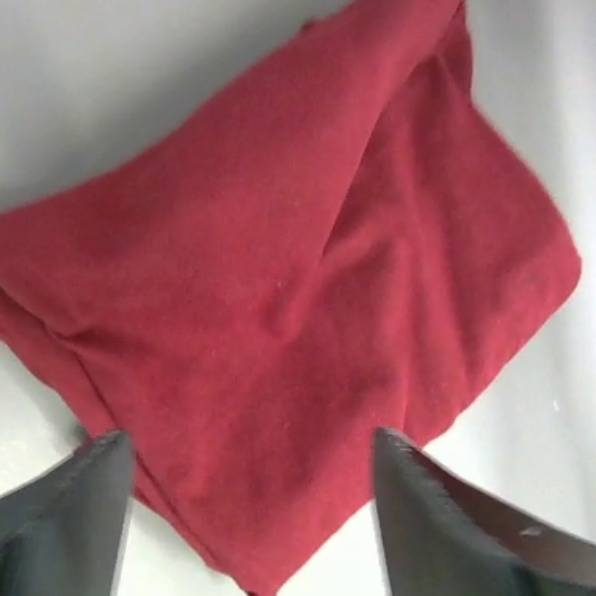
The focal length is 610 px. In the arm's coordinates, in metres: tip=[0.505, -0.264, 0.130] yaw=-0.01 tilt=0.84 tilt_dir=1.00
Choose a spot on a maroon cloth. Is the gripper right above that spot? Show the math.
Maroon cloth: pixel (322, 265)
Where the gripper would land: (139, 385)
Error right in the picture ≈ 0.074 m
Error up in the picture ≈ 0.040 m
Picture right, in the arm's axes = (cos(yaw), sin(yaw)) = (cos(-0.01), sin(-0.01)) = (1.000, -0.010)
Picture up, in the arm's axes = (-sin(yaw), cos(yaw)) = (0.010, 1.000)
Move = error right × picture right + error up × picture up = 0.074 × (1.000, -0.010) + 0.040 × (0.010, 1.000) = (0.074, 0.039) m
Target = tip + move = (0.505, -0.264) + (0.074, 0.039) = (0.579, -0.225) m
Length of the move = √(0.074² + 0.039²) = 0.084 m
Lined up (within 0.02 m)? 0.084 ≥ 0.02, so no
